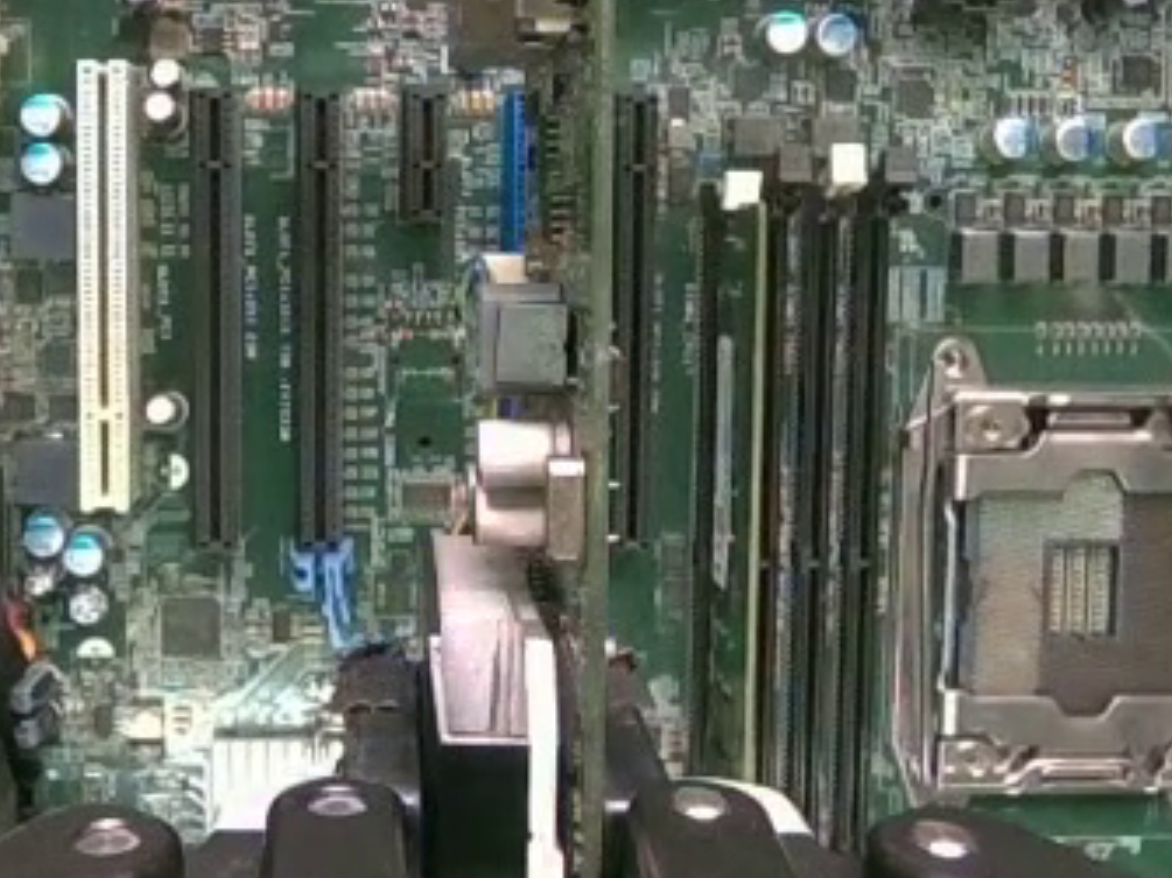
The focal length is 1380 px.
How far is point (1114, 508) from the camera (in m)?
0.280
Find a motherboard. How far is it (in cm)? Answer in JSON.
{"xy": [1009, 204], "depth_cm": 27.7}
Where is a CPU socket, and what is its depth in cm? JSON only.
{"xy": [1079, 561], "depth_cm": 28.0}
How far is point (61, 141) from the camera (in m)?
0.268
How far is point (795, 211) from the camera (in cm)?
26.6
